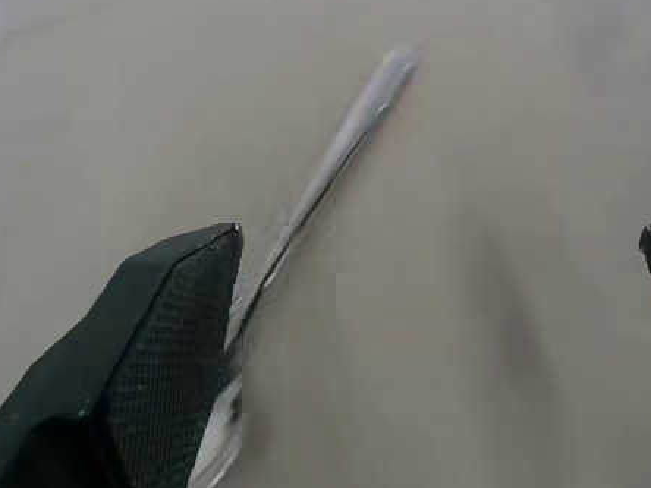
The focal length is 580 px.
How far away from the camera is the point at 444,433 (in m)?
0.13

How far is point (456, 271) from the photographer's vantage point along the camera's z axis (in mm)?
150

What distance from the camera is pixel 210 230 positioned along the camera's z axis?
0.10 m

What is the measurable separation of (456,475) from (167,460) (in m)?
0.07

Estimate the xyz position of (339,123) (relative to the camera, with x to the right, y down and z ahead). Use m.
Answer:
(0.005, -0.040, 0.190)

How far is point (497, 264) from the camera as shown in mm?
146

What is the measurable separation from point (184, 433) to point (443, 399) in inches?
2.88

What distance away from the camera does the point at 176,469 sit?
75mm

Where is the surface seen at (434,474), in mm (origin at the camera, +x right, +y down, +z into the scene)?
(23, 49, 125)

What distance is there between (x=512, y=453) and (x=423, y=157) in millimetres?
88

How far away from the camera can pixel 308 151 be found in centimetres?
18.8

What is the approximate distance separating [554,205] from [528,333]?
3.7cm

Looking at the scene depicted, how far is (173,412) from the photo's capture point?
74mm

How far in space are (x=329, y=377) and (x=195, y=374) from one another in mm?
69

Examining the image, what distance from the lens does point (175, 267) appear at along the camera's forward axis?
7.8cm

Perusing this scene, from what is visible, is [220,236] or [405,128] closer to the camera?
[220,236]

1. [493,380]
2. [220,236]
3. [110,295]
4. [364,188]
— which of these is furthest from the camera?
[364,188]

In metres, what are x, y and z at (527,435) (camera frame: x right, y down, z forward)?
(0.042, 0.040, 0.121)

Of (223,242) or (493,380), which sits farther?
(493,380)

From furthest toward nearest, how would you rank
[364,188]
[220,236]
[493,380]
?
1. [364,188]
2. [493,380]
3. [220,236]

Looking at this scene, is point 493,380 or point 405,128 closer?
point 493,380

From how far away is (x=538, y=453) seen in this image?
11.8 cm

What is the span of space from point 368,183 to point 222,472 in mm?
87
